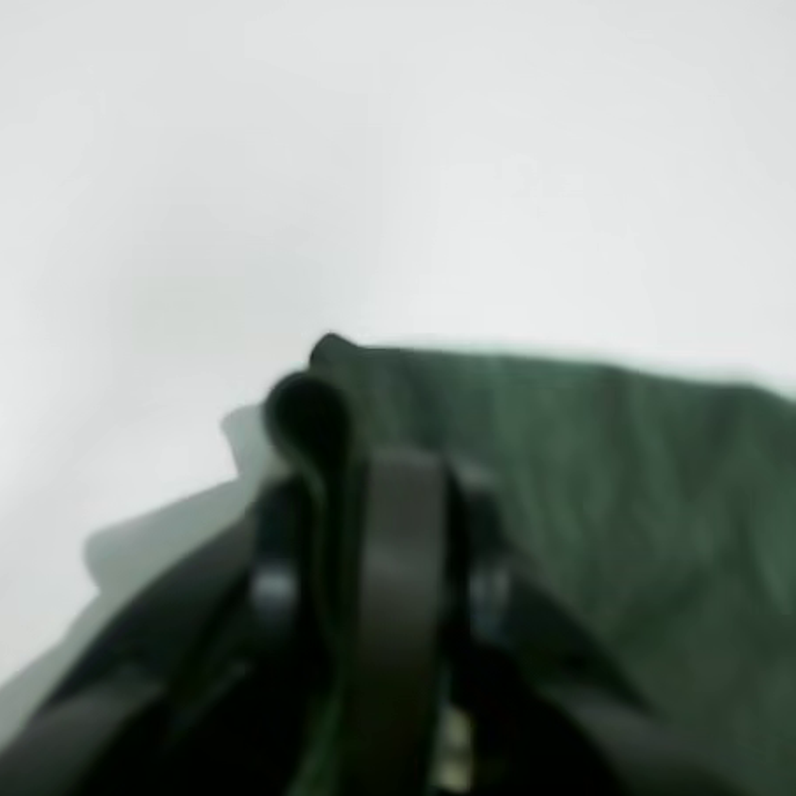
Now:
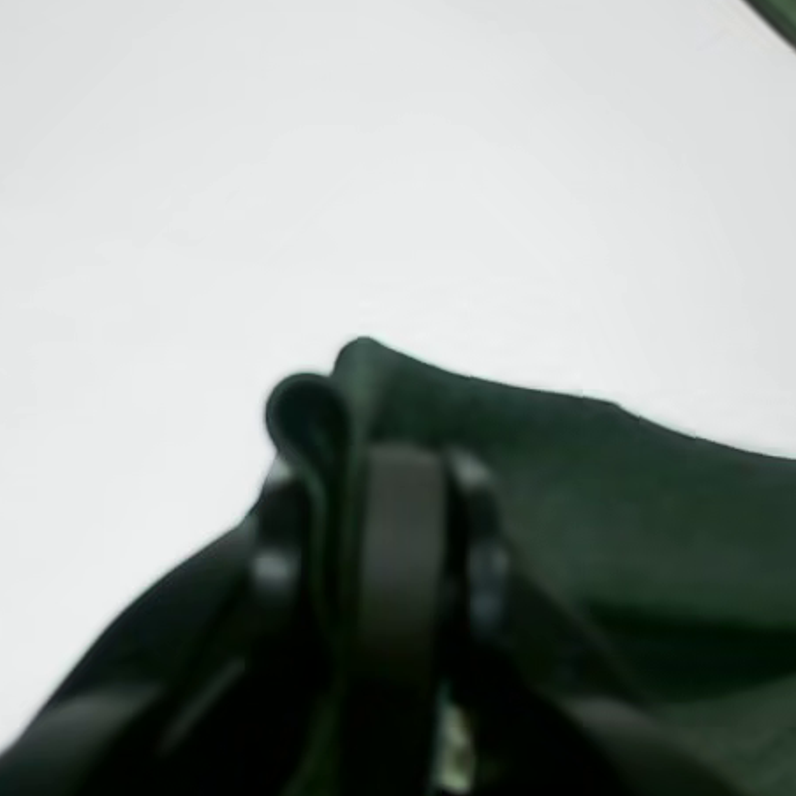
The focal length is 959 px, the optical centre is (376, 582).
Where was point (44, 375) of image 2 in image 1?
out of view
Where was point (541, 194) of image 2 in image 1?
out of view
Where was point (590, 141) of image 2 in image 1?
out of view
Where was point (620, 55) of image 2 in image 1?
out of view
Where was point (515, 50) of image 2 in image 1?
out of view
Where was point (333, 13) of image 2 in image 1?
out of view
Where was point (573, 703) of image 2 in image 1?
on the gripper
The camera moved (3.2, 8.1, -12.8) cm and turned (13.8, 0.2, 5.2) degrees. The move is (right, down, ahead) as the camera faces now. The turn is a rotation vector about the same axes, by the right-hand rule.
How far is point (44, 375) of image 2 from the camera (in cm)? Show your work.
Same point in image 1: out of view, so can't triangulate
Depth by eye ≈ 22.3 cm
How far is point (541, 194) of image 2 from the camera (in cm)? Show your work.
Same point in image 1: out of view, so can't triangulate
Depth by eye ≈ 30.2 cm
